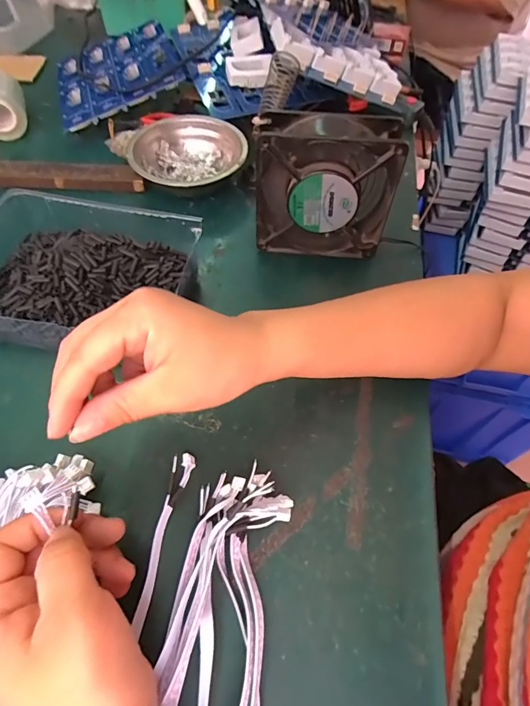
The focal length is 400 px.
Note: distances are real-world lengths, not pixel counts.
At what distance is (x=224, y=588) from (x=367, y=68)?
577 millimetres

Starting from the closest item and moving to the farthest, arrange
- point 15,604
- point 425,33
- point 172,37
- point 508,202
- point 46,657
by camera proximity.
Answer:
point 46,657 < point 15,604 < point 172,37 < point 508,202 < point 425,33

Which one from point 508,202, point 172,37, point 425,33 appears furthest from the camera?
point 425,33

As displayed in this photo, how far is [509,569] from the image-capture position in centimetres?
29.5

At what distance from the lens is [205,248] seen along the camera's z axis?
409 millimetres

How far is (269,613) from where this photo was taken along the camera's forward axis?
235 mm

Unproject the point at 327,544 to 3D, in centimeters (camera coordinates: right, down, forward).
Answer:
(4.1, 12.4, 25.9)

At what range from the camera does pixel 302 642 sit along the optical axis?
23.0 centimetres

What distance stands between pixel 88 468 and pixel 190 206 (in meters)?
0.304

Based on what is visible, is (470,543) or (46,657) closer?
(46,657)

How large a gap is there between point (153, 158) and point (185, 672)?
48.0 cm

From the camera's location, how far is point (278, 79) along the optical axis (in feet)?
1.554

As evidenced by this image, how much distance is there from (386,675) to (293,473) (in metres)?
0.123

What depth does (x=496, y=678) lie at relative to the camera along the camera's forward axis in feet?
0.840

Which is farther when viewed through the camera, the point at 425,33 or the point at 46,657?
the point at 425,33

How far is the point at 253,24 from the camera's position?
526mm

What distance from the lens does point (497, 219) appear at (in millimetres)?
683

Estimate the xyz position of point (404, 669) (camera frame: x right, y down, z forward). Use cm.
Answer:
(7.9, 17.9, 22.7)

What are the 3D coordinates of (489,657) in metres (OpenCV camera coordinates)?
(0.148, 0.201, 0.264)

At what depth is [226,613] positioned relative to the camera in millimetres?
235

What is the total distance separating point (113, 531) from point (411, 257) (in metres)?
0.356

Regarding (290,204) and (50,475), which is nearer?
(50,475)

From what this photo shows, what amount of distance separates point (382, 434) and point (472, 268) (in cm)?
61.2
